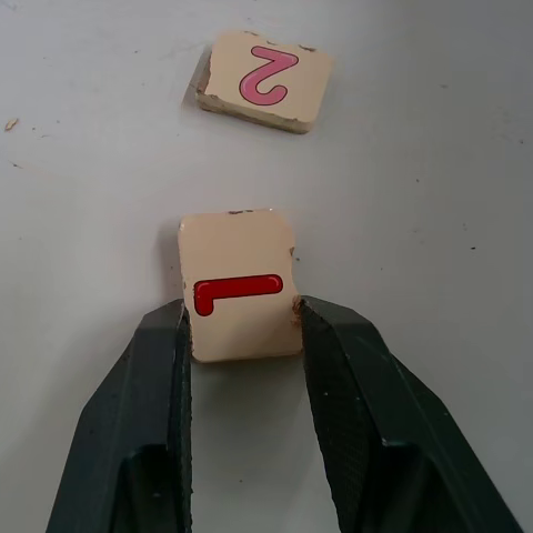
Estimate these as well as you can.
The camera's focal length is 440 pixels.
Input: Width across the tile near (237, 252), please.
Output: Looks like 2.5 cm.
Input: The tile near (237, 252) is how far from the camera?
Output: 10.0 cm or so.
